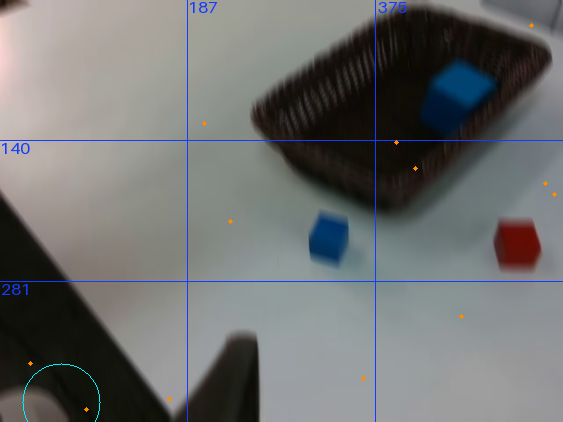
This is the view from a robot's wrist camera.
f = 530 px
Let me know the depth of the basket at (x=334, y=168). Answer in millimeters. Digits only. 465
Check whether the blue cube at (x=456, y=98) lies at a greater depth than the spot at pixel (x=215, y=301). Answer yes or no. yes
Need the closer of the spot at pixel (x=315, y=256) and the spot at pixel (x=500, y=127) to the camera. spot at pixel (x=315, y=256)
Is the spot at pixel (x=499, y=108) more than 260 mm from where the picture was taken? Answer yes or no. yes
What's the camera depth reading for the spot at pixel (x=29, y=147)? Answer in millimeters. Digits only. 608
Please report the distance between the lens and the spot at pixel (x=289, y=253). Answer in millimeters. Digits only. 489
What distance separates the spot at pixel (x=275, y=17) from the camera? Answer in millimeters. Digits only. 777
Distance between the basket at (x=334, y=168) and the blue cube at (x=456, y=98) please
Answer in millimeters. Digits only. 159
